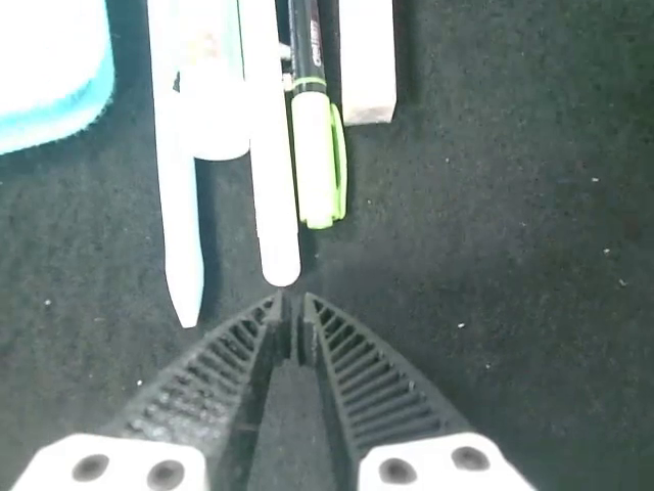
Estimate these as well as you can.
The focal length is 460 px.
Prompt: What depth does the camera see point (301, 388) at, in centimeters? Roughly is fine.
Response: 15 cm

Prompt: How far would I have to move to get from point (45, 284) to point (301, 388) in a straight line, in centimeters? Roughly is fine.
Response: 9 cm

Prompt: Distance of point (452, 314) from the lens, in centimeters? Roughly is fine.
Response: 15 cm

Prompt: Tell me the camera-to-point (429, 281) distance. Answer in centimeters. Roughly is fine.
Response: 15 cm

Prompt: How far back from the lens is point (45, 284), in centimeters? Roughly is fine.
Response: 16 cm

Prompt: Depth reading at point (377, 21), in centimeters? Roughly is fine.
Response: 15 cm

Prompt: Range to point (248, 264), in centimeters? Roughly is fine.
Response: 15 cm

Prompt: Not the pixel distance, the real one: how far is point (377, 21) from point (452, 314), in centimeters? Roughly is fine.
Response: 10 cm

